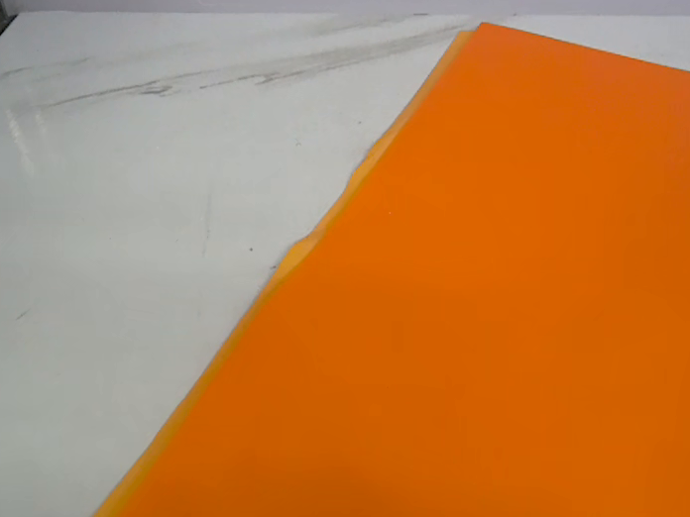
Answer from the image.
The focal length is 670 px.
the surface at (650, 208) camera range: 11.1 inches
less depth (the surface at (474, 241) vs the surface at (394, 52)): the surface at (474, 241)
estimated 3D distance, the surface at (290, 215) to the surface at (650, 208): 5.7 inches
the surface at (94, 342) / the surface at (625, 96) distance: 10.6 inches
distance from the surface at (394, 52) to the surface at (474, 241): 5.9 inches
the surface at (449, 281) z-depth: 10.0 inches
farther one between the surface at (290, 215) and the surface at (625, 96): the surface at (625, 96)
